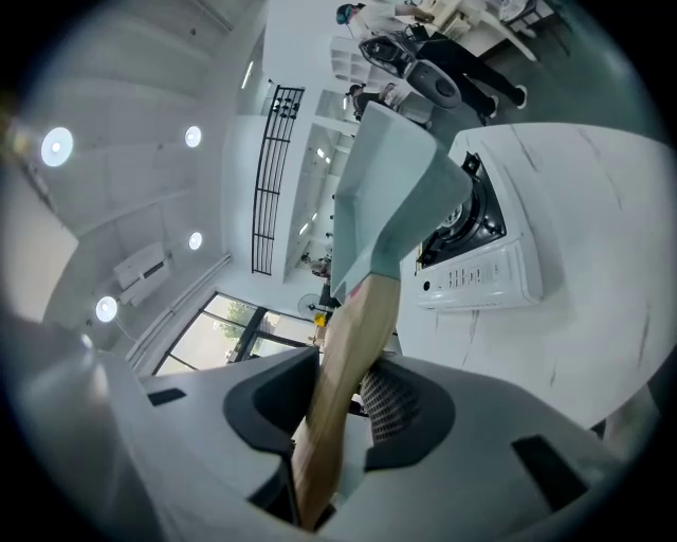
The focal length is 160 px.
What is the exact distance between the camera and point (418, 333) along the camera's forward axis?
43.4 centimetres

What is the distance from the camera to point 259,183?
4.223 meters

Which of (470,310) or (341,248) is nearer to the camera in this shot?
(341,248)

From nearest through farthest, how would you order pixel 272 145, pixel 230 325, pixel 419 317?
1. pixel 419 317
2. pixel 272 145
3. pixel 230 325

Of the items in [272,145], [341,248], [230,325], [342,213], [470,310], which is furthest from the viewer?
[230,325]

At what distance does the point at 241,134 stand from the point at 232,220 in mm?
2808

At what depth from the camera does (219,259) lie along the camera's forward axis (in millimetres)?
5365

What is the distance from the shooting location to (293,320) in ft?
17.113

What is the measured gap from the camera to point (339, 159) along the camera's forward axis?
448.2cm

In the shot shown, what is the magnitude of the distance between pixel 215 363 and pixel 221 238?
433.9cm

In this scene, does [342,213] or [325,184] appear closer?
[342,213]

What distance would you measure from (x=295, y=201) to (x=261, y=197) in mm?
1125

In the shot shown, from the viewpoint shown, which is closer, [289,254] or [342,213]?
[342,213]

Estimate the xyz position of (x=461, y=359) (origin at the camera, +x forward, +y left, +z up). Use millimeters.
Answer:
(267, -263, -196)

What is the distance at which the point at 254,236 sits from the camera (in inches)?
205.70

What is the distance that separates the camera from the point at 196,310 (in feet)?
13.757

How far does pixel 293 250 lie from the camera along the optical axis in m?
5.925

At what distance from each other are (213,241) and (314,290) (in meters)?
4.241

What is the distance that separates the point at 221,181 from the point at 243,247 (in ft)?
7.986

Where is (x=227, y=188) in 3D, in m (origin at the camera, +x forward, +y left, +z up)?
(4.219, 3.597, 2.562)

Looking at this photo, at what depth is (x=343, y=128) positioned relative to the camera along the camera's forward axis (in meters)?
3.245

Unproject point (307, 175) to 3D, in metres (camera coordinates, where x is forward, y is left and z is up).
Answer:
(4.334, 0.969, 2.790)

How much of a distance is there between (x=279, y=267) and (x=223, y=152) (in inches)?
171.07
